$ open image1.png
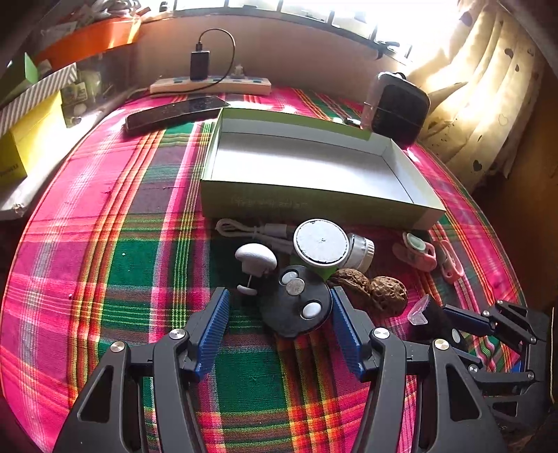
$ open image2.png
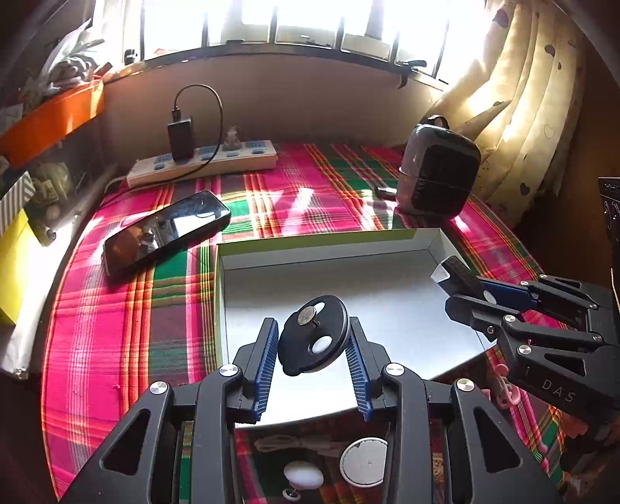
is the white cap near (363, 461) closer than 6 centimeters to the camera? Nope.
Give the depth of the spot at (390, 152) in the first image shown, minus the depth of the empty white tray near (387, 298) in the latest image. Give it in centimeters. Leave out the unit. 5.0
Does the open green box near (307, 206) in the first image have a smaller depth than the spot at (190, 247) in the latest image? Yep.
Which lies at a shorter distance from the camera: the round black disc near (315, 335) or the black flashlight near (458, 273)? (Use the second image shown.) round black disc
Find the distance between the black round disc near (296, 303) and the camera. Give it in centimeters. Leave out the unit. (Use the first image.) 11.0
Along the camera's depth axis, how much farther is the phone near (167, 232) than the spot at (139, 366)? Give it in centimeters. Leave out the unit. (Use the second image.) 8.6
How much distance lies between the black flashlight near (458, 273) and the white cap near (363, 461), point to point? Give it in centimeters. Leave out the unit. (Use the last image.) 13.1
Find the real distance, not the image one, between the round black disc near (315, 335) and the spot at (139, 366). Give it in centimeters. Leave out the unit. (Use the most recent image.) 15.6
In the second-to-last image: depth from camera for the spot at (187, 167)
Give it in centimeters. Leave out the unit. 19.1
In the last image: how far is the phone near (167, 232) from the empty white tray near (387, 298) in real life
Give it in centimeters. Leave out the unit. 24.3
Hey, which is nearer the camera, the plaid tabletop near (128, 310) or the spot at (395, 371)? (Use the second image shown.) spot at (395, 371)
